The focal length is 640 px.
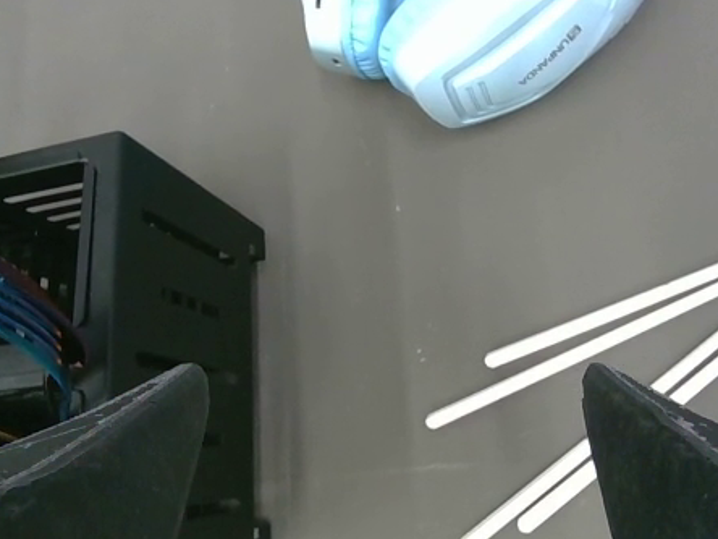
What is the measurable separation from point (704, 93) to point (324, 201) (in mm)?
219

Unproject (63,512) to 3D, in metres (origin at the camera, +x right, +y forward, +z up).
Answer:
(-0.040, 0.088, -0.033)

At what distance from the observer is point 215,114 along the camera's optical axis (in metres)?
0.43

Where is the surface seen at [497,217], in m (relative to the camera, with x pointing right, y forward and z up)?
(0.076, 0.344, 0.028)

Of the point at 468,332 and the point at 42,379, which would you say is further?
the point at 468,332

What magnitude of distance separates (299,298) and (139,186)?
120mm

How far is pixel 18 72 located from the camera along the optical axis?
1.632 feet

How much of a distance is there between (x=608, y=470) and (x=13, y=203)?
0.959 ft

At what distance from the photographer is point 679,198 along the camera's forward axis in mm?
315

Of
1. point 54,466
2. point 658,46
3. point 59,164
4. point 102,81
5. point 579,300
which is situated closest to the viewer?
point 54,466

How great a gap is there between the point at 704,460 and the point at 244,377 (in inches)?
10.99

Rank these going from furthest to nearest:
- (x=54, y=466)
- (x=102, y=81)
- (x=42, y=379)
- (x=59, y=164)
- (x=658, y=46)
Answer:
(x=102, y=81) → (x=658, y=46) → (x=59, y=164) → (x=42, y=379) → (x=54, y=466)

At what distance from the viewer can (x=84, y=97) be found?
46.8cm

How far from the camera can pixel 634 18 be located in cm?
35.0

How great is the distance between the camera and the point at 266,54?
1.400 feet

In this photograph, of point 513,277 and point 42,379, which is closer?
point 42,379

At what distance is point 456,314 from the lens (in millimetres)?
337

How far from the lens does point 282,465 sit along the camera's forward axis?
1.137 ft

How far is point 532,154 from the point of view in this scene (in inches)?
13.68

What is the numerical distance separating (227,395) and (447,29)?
205mm

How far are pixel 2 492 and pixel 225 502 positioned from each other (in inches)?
9.53

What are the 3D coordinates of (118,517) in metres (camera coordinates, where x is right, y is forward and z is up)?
(-0.039, 0.105, -0.041)
